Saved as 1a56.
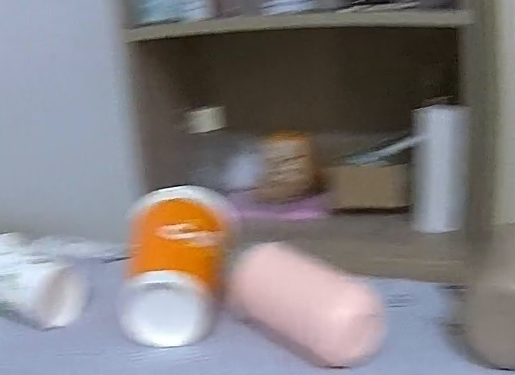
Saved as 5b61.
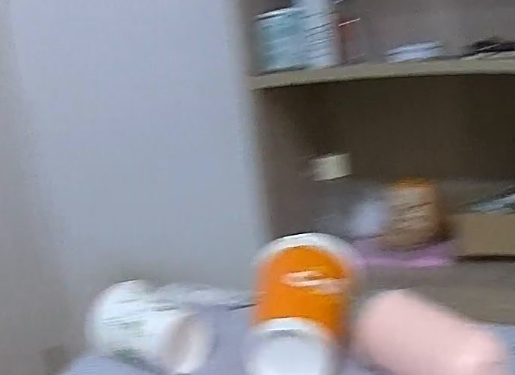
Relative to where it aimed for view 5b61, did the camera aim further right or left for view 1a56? Right.
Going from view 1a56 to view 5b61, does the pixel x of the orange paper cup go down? No.
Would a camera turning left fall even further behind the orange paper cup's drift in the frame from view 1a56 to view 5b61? Yes.
